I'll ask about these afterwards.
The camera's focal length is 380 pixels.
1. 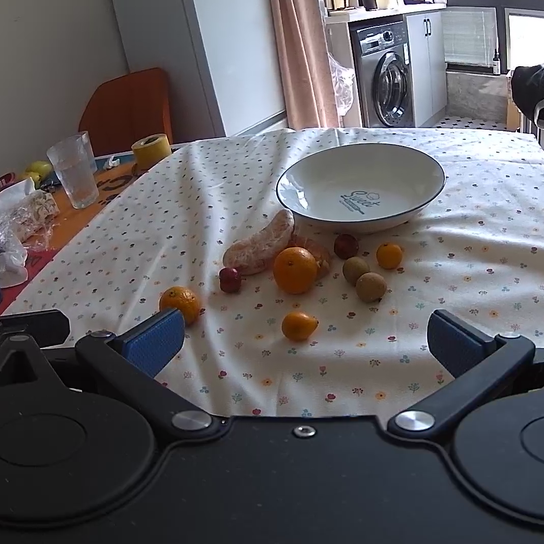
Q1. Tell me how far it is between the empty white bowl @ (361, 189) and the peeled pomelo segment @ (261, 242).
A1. Best guess: 17.5 centimetres.

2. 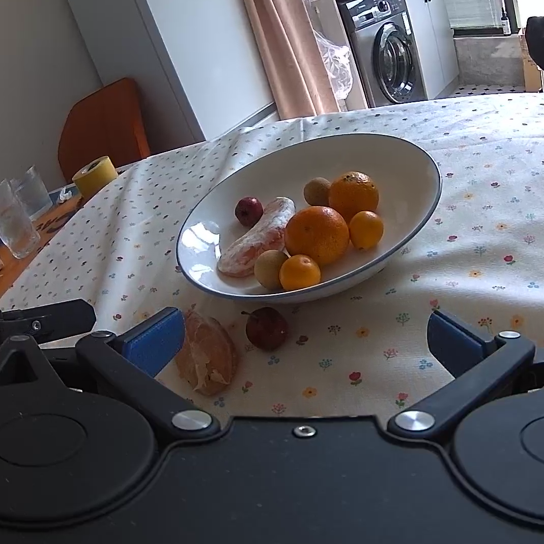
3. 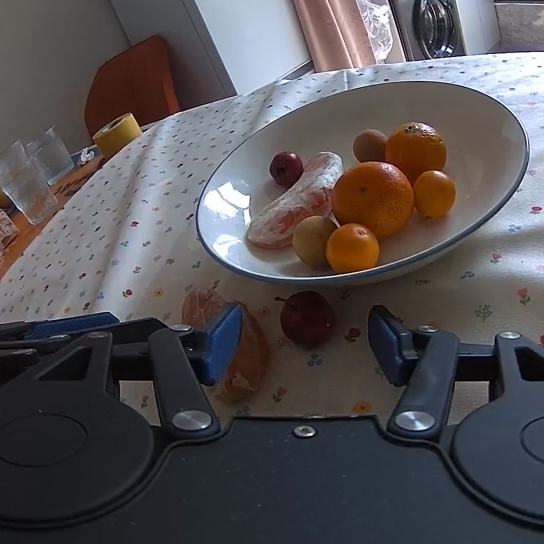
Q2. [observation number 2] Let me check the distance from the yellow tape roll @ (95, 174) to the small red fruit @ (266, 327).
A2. Roughly 52.5 centimetres in a straight line.

